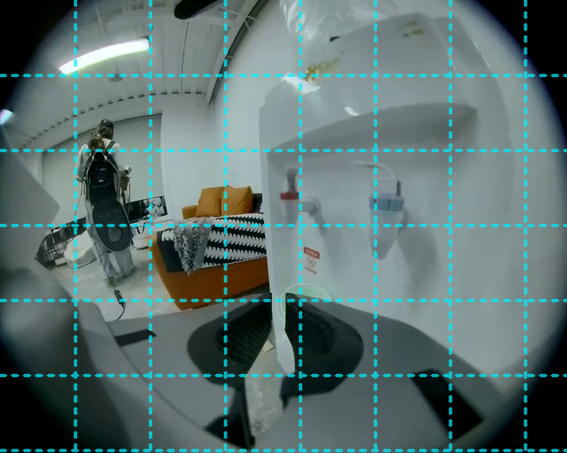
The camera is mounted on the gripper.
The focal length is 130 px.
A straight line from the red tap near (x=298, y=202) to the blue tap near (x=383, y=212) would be 9.8 cm long.
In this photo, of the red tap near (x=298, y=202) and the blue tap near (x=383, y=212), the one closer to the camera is the blue tap.
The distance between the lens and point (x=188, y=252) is 43.9 cm.
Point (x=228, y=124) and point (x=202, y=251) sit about 159.9 cm from each other.
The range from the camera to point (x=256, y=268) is 65.0 cm.
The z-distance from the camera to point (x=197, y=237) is 46.6 cm.
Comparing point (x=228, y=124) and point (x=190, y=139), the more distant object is point (x=190, y=139).
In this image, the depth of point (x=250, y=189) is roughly 81.7 cm.
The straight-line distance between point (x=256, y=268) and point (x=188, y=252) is 32.6 cm.
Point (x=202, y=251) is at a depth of 47.3 cm.
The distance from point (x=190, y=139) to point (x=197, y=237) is 254.8 cm.
